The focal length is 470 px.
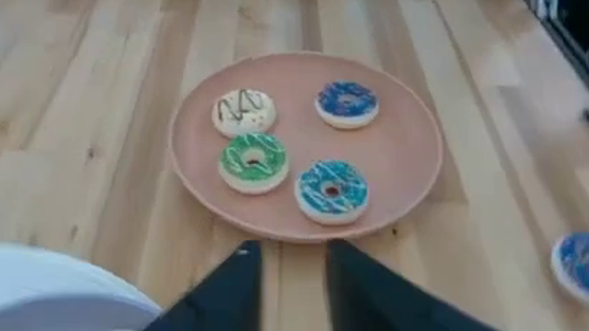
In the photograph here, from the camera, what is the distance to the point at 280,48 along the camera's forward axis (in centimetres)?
46.3

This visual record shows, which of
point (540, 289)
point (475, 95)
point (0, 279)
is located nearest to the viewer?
point (0, 279)

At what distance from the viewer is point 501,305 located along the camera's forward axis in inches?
11.14

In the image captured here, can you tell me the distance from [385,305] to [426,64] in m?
0.414

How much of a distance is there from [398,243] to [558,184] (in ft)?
0.450

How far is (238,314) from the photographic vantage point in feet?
0.223

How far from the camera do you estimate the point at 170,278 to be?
282 millimetres

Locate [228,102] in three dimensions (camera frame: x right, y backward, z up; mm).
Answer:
(-53, -366, 49)

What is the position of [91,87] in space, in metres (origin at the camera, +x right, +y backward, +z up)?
(-0.184, -0.409, 0.071)

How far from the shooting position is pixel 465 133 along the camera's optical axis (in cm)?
39.0

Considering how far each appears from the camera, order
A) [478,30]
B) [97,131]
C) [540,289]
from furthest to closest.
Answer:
1. [478,30]
2. [97,131]
3. [540,289]

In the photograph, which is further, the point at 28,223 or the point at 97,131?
the point at 97,131

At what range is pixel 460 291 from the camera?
0.288m

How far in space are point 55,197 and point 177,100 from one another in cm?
13.4

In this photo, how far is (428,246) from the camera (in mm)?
310

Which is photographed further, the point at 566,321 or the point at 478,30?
the point at 478,30

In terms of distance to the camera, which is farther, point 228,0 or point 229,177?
point 228,0

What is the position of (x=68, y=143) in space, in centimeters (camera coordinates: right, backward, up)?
(-18.1, -35.9, 1.8)

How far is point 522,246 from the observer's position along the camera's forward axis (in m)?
0.313

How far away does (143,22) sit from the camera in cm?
48.9

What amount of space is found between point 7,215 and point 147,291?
0.123 meters

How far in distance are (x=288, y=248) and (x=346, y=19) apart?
0.299 m

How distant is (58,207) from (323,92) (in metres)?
0.220
